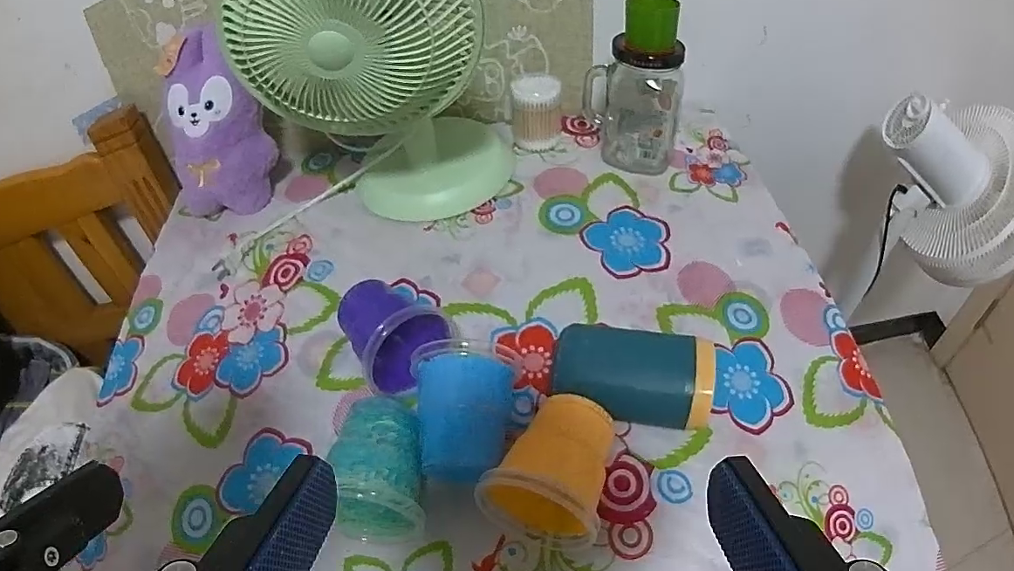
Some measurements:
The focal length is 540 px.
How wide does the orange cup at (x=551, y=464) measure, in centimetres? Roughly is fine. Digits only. 6
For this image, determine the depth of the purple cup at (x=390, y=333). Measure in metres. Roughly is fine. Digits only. 0.37
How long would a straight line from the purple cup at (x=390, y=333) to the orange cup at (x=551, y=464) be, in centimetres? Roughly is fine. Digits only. 15
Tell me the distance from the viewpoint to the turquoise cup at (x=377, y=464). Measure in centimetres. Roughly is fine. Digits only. 30
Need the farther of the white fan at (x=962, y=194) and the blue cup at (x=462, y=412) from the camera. white fan
